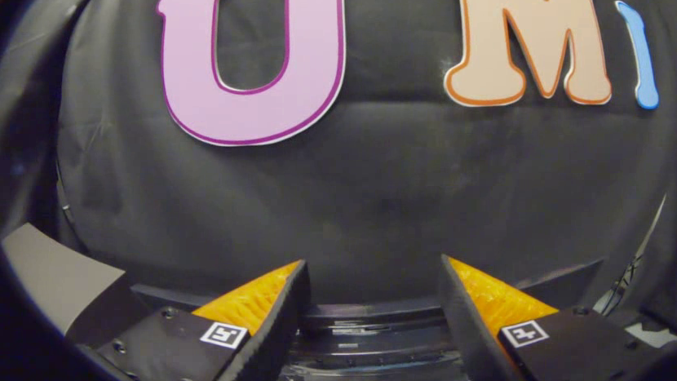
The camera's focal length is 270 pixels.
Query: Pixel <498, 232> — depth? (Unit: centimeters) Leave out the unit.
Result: 33.0
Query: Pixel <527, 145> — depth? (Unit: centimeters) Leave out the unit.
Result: 27.7
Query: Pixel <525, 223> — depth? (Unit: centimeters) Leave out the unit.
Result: 32.1
